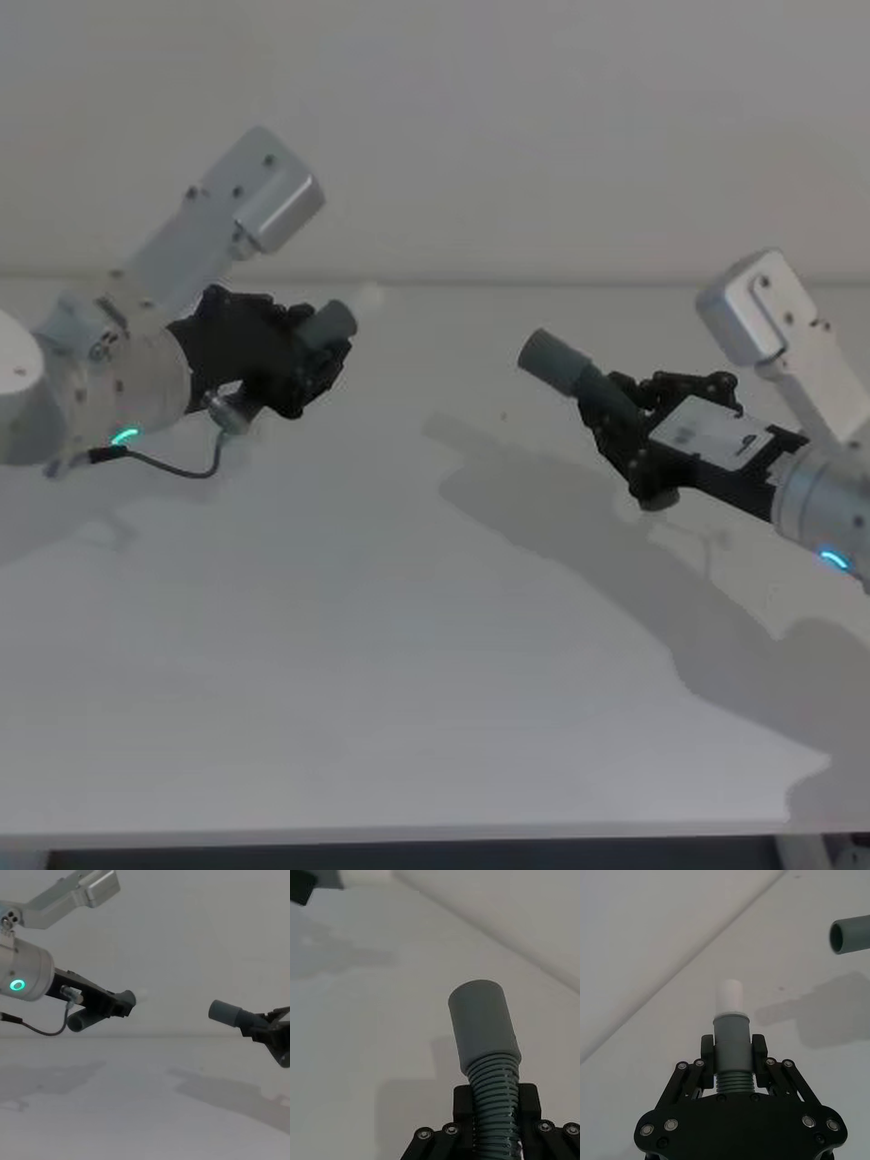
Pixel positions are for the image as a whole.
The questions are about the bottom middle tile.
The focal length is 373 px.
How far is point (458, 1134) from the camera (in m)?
0.147
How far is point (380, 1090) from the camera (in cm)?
25.4
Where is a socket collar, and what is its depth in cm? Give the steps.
Location: (483, 1025)
Endpoints: (454, 1030), (510, 1018)
Size in the image = √((510 - 454)² + (1030 - 1018)²) = 57 px
Real size ≈ 2.7 cm
Distance from the camera = focal length · real size / size in the image = 373 · 2.7 / 57 = 17.7 cm
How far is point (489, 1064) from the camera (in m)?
0.164
